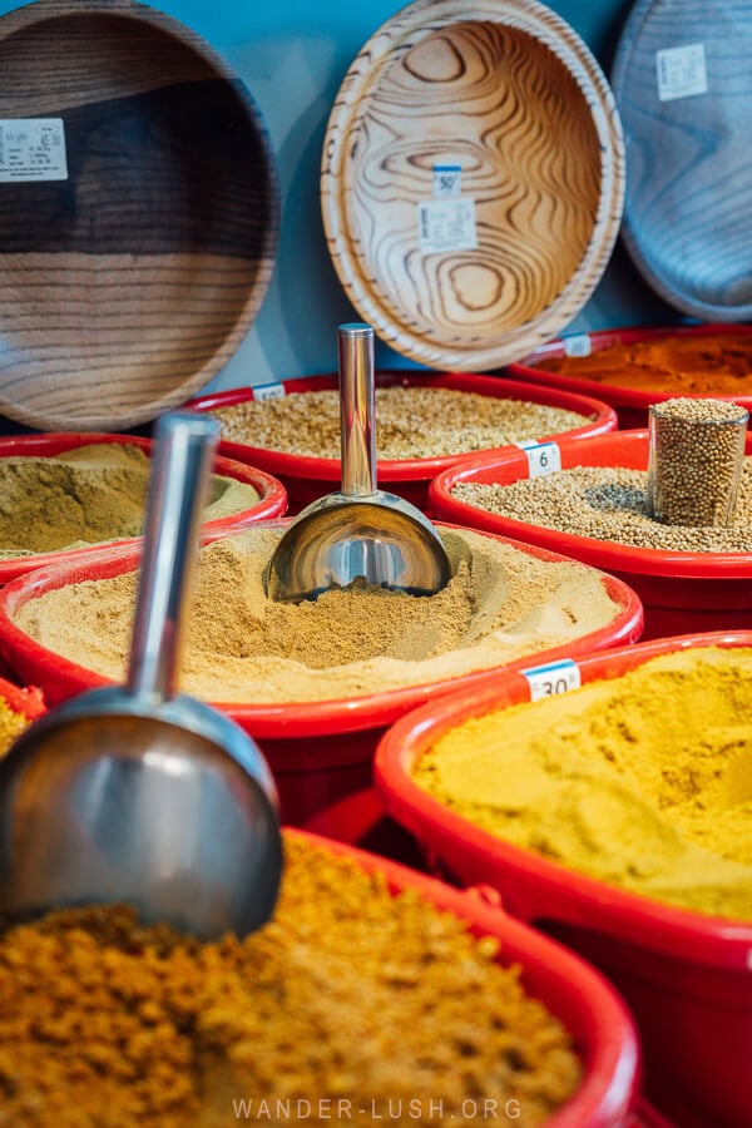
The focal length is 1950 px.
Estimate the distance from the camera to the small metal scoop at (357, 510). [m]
about 1.38 metres
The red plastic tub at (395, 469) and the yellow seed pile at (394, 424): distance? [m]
about 0.18 metres
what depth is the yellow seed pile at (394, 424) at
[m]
about 1.84 metres
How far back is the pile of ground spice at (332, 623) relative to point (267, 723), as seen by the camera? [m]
about 0.20 metres
